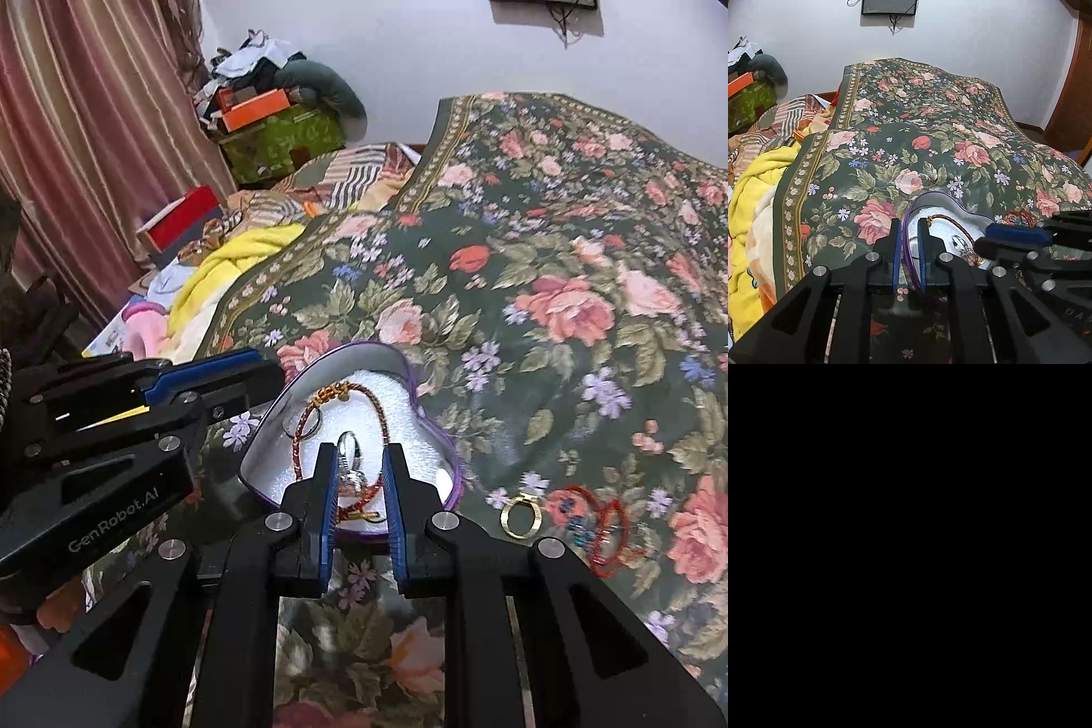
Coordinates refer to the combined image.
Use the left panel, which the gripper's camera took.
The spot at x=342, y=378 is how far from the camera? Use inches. 7.4 inches
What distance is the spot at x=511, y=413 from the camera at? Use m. 0.170 meters
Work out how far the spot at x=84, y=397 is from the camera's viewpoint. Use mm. 108 millimeters
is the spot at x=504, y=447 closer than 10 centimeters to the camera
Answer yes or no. no
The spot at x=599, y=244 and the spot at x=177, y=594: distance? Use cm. 30.9 centimeters
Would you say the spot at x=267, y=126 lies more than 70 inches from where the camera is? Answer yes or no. no
